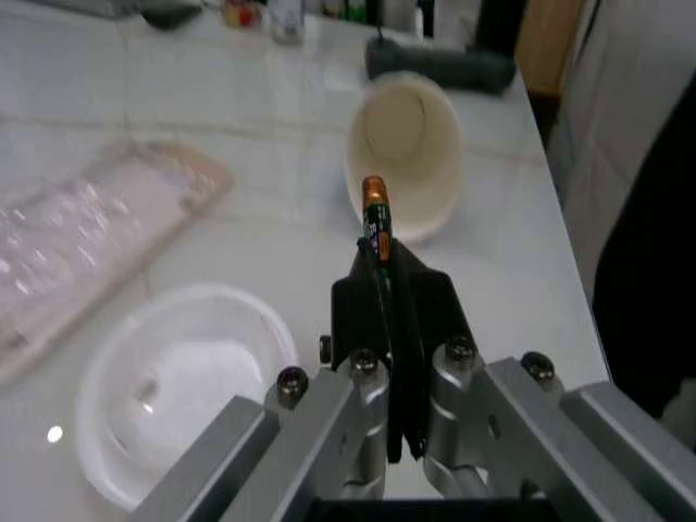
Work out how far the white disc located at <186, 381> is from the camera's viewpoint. Roughly 196mm
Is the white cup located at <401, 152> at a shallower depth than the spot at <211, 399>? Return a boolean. False
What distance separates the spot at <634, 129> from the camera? Roughly 1224mm
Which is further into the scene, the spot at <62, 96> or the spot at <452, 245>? The spot at <62, 96>
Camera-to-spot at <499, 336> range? Roughly 237mm
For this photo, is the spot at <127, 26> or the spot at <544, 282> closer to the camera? The spot at <544, 282>
